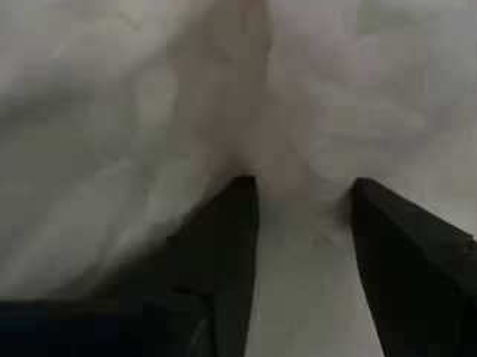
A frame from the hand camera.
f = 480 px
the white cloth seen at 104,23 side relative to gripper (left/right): left
